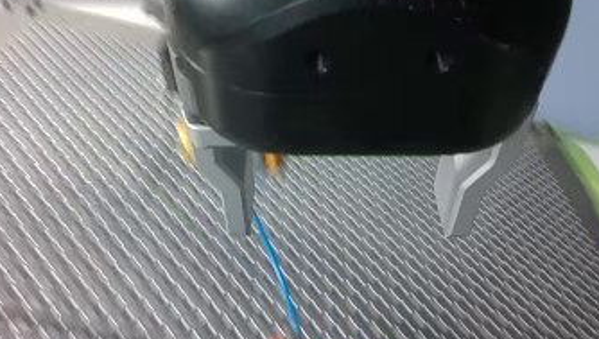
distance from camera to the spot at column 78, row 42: 28.9 in
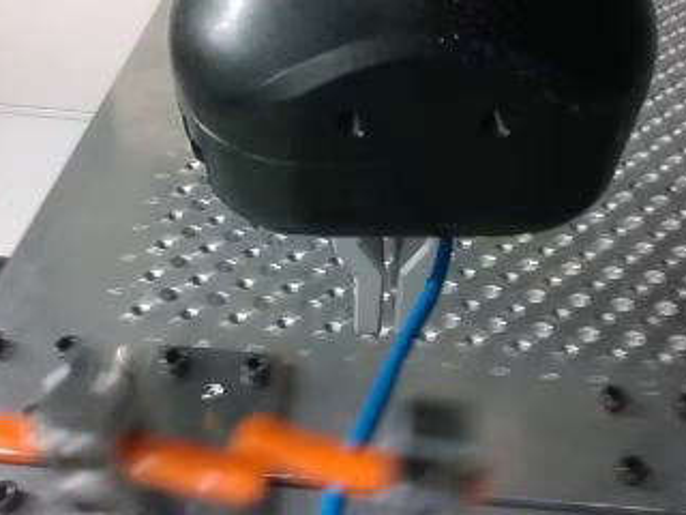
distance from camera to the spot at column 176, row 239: 11.9 in
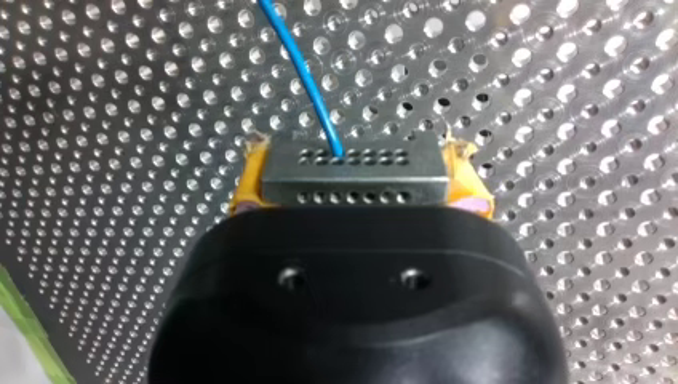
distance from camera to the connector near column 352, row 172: 4.8 in
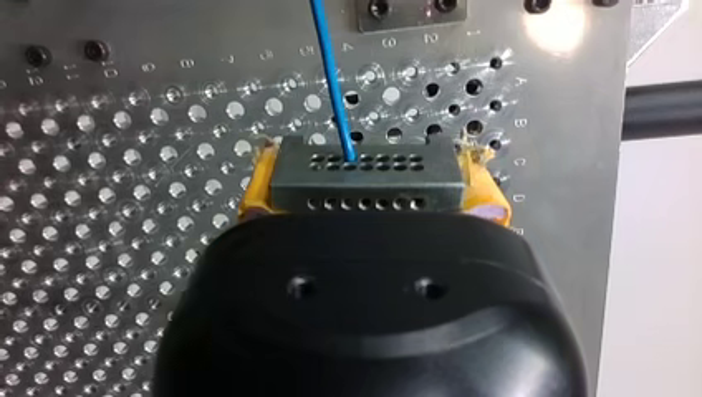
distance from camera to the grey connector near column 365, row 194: 4.8 in
